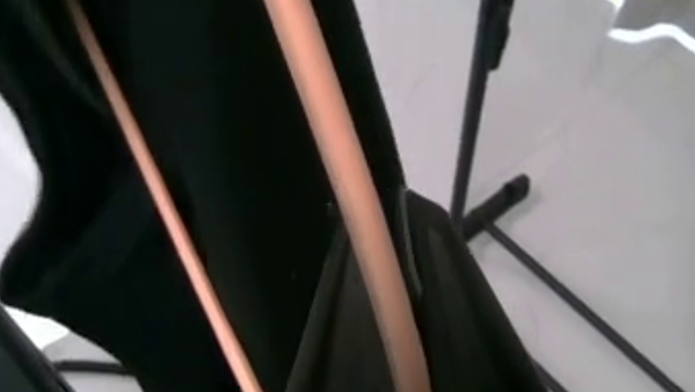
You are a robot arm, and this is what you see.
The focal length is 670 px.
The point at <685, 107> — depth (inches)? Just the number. 55.0
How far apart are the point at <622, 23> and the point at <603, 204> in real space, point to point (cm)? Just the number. 48.7
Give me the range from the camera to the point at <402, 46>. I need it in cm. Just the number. 153.4
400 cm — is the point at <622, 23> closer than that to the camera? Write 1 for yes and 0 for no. 1
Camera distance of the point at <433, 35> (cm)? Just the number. 154.2
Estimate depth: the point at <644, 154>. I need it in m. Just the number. 1.341
